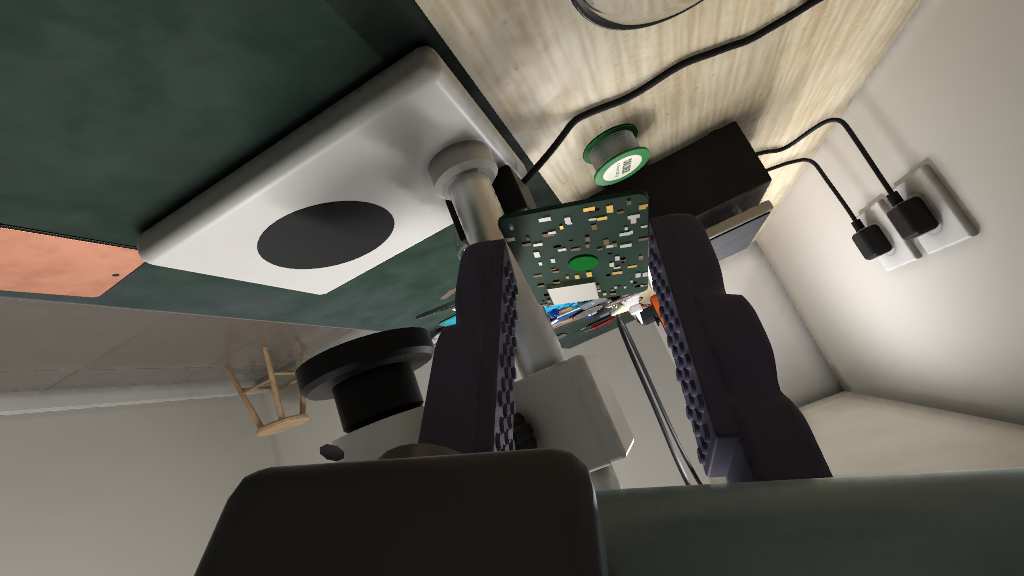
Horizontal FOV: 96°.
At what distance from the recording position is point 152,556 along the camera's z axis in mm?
2243

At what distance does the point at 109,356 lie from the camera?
2.080 meters

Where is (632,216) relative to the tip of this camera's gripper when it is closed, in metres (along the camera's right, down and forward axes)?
(0.027, -0.009, -0.014)

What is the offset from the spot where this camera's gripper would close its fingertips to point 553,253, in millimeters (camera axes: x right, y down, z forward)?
(10, -2, 1)

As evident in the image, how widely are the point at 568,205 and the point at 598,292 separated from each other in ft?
0.155

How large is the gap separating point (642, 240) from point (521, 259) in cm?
3.1

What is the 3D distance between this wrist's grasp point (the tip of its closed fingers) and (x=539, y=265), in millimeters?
9

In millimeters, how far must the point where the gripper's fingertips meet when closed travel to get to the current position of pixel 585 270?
23

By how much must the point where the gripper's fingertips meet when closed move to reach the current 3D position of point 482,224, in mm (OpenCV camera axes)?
(-18, -31, 161)

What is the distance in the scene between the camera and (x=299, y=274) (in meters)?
0.366

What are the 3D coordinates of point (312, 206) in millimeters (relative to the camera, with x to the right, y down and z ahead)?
(-125, -51, 290)

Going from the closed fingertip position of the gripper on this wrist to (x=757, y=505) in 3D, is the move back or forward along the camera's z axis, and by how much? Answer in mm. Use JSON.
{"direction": "back", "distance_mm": 69}

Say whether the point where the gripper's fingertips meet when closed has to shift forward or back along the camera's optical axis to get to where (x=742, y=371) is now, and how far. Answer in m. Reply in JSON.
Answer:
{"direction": "back", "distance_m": 0.043}

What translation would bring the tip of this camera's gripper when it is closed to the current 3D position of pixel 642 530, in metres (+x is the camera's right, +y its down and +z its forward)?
(0.014, 0.033, -0.069)

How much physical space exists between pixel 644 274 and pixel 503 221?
49mm

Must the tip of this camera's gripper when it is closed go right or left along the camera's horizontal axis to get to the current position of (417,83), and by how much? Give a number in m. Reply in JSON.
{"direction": "left", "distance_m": 0.048}

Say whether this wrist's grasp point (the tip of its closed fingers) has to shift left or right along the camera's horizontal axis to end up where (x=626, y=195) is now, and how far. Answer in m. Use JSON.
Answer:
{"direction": "right", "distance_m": 0.024}

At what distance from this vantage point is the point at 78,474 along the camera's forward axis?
212.8 cm

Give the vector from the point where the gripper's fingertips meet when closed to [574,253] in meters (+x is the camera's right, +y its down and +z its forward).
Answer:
(0.016, -0.002, 0.001)

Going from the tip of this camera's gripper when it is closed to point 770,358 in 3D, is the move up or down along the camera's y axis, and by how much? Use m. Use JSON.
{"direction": "down", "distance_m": 0.018}
